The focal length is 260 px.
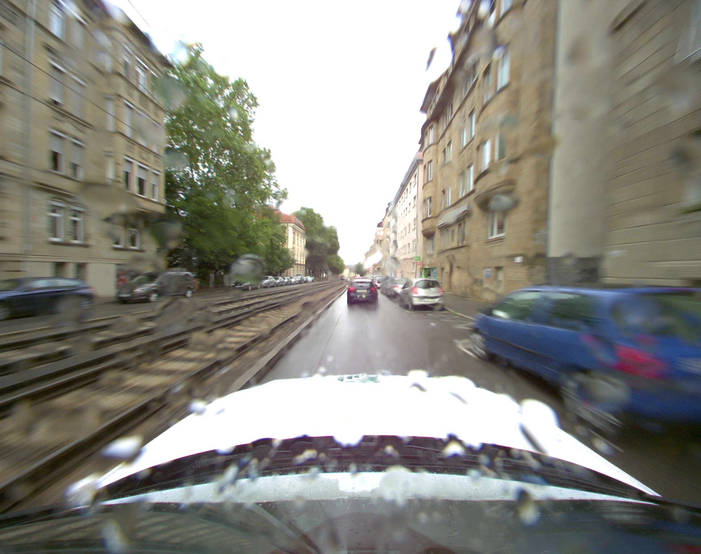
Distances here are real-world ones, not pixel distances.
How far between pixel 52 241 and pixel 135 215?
5745mm

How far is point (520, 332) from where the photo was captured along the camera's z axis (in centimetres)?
368

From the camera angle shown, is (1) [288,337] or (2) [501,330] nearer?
(2) [501,330]

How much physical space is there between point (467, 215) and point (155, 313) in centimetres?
1660

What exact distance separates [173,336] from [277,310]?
566 centimetres

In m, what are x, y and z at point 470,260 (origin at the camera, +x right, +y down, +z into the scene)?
(7.00, -0.87, 15.98)

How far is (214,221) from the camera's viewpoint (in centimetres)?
2313

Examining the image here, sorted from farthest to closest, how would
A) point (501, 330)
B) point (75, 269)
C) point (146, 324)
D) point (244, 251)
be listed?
point (244, 251), point (75, 269), point (146, 324), point (501, 330)

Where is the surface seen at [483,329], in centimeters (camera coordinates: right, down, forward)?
(232, 98, 477)

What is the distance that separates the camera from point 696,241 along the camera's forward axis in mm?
5270

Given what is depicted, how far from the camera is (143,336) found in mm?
6433

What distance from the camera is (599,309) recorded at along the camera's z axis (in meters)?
2.62

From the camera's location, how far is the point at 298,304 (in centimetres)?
1458

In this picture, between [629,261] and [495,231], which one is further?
[495,231]

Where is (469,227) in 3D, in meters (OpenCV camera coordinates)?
(7.05, -2.94, 16.28)

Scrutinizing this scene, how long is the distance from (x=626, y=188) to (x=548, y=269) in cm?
417

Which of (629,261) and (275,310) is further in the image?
(275,310)

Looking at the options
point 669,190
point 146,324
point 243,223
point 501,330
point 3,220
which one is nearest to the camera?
point 501,330

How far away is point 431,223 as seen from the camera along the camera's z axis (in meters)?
23.8

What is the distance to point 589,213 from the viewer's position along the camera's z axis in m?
10.2

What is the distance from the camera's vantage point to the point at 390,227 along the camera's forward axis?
5917cm

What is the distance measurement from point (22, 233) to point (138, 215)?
23.0 feet

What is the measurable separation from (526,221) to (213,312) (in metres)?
13.5
